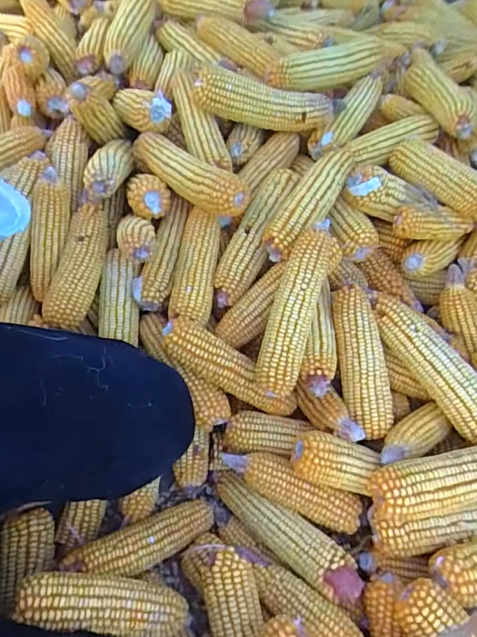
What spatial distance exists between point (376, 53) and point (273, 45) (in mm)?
165

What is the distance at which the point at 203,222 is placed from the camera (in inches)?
23.58

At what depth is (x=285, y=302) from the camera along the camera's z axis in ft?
1.68

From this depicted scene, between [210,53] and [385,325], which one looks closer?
[385,325]

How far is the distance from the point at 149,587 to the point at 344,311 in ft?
1.22

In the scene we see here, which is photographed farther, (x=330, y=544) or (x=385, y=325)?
(x=385, y=325)

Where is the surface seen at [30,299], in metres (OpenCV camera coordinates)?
(-0.302, -0.028, 0.649)

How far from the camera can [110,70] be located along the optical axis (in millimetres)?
758

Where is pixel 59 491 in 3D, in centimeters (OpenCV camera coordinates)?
(-16.4, 15.8, 41.0)

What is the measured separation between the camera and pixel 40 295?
2.085ft

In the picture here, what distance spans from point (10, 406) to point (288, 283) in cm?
30.7

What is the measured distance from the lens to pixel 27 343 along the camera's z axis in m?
0.42

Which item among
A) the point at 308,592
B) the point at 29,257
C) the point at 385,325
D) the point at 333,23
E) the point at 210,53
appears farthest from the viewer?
the point at 333,23

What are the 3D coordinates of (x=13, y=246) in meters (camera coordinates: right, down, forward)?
(-0.308, -0.098, 0.613)

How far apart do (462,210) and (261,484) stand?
433 millimetres

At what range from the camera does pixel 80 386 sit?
412 millimetres

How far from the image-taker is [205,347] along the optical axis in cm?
53.0

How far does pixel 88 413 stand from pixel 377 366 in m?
0.33

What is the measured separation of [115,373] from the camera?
0.44 m

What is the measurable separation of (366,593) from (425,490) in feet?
0.42

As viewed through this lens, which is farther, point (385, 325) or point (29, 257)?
point (29, 257)

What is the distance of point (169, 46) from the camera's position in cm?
78.7

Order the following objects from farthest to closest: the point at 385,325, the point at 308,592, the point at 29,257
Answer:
the point at 29,257 > the point at 385,325 > the point at 308,592
